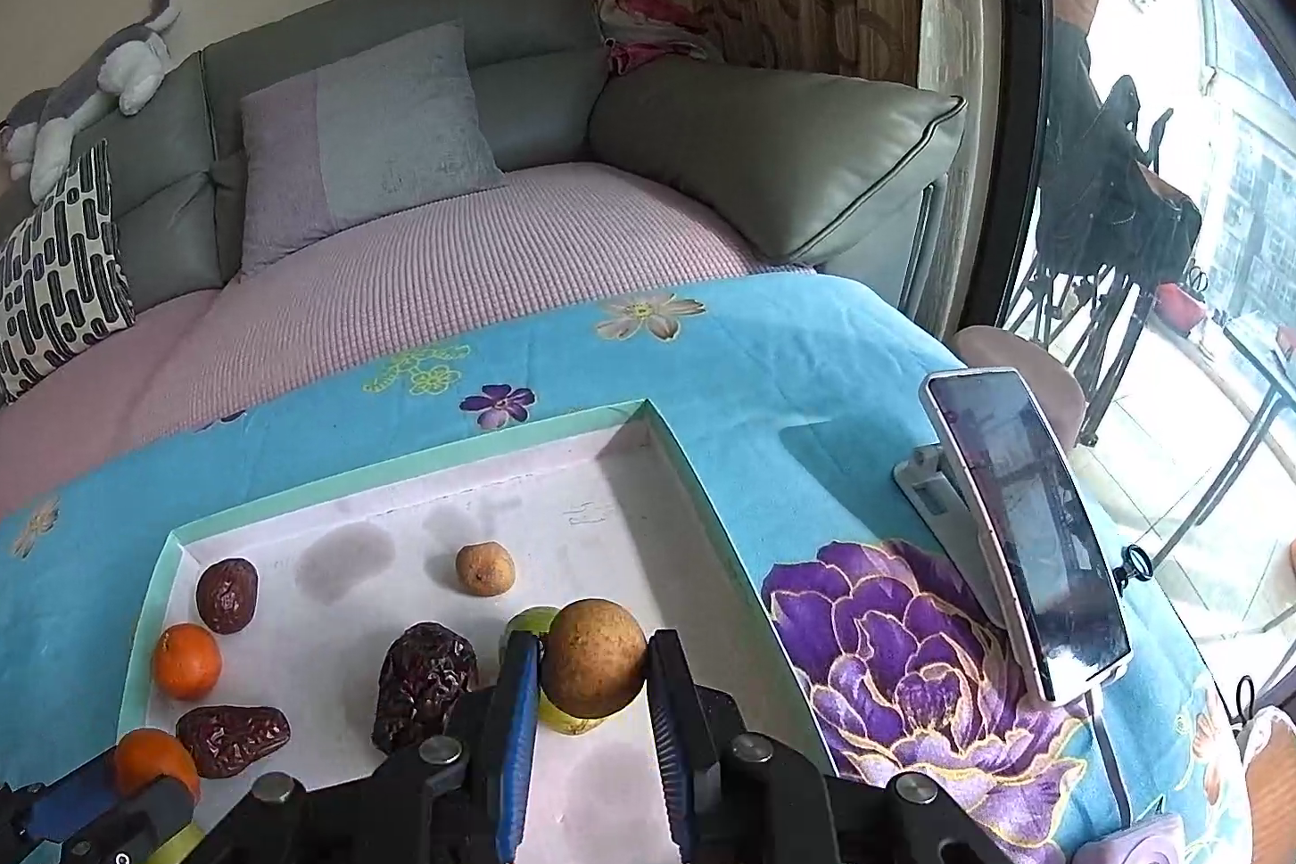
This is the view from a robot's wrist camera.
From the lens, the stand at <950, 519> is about 228 mm away.
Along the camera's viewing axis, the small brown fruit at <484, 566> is 227 mm out.
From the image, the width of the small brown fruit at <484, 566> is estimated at 26 mm.
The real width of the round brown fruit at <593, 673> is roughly 21 mm.
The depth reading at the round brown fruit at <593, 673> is 109 mm.
